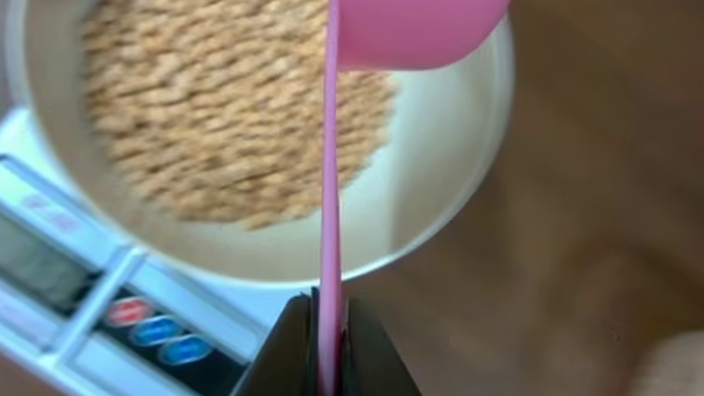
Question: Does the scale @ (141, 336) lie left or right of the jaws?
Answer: Left, no doubt.

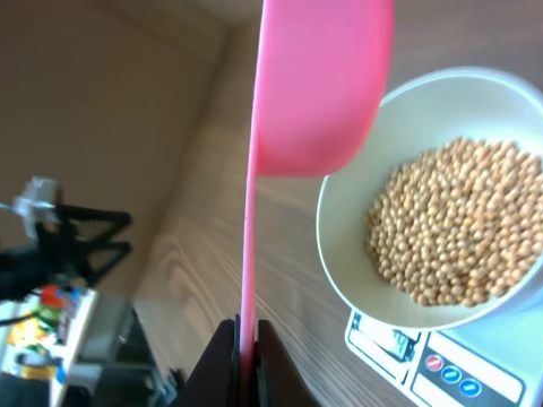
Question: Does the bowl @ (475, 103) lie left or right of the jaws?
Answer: Right, no doubt.

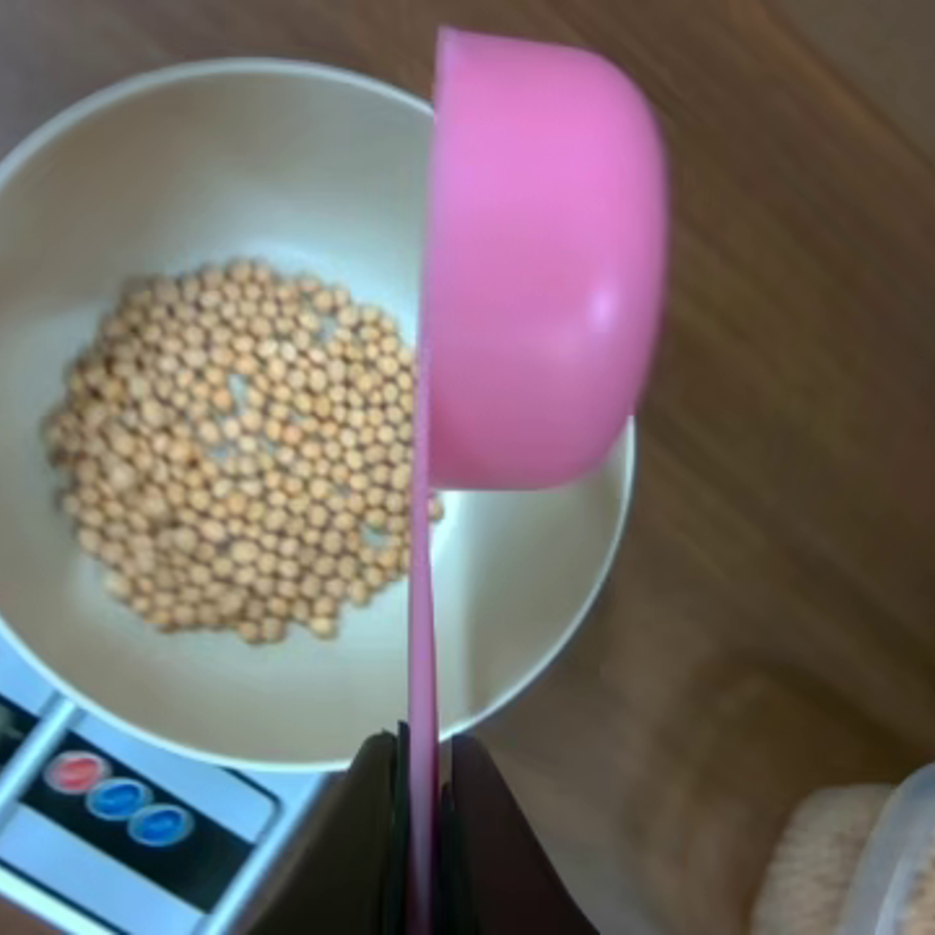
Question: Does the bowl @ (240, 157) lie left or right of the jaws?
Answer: Left, no doubt.

